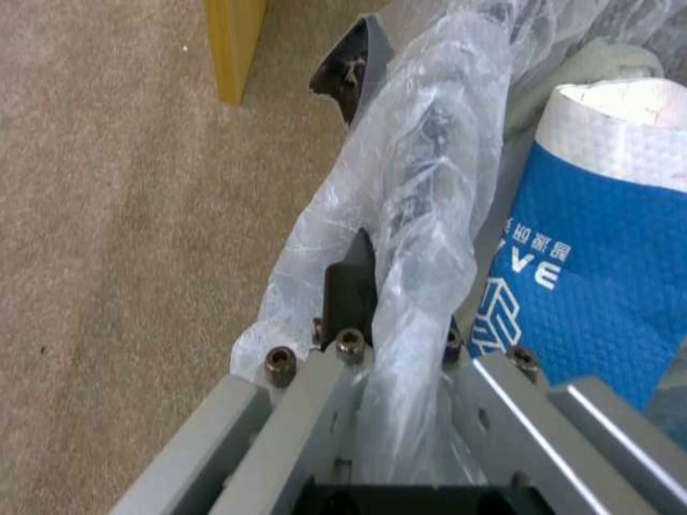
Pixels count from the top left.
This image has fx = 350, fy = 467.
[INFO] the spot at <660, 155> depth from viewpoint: 5.0 inches
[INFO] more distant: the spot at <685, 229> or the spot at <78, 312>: The spot at <78, 312>
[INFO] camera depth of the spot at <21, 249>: 13.7 inches
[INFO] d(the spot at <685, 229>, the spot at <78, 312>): 17.5 inches
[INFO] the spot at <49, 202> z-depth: 14.3 inches
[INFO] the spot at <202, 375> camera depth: 13.6 inches
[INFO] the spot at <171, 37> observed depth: 17.5 inches
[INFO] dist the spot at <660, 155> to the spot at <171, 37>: 19.7 inches
